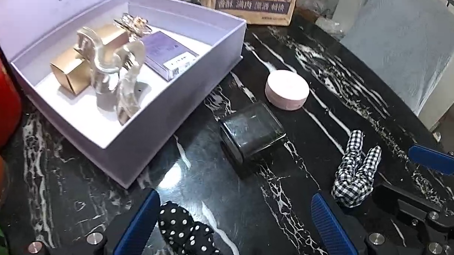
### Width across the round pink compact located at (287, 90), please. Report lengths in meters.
Close to 0.047 meters.

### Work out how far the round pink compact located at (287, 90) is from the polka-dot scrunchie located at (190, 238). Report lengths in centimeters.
17.8 centimeters or so.

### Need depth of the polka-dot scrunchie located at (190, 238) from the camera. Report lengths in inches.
The polka-dot scrunchie located at (190, 238) sits about 5.6 inches away.

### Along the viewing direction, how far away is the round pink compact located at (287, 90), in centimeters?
24.3 centimeters or so.

